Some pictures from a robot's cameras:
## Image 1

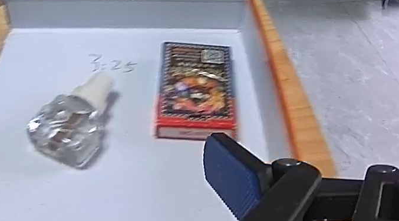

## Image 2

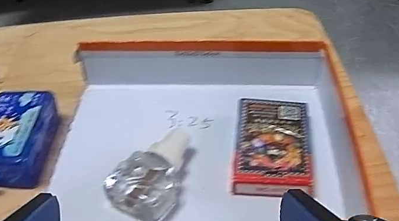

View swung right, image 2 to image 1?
Yes.
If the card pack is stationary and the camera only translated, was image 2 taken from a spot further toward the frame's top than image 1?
Yes.
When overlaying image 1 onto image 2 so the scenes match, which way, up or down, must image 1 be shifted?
Down.
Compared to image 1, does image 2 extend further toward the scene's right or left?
Left.
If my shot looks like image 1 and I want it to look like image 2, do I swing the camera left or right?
Left.
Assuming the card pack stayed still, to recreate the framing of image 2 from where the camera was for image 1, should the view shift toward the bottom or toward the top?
Toward the top.
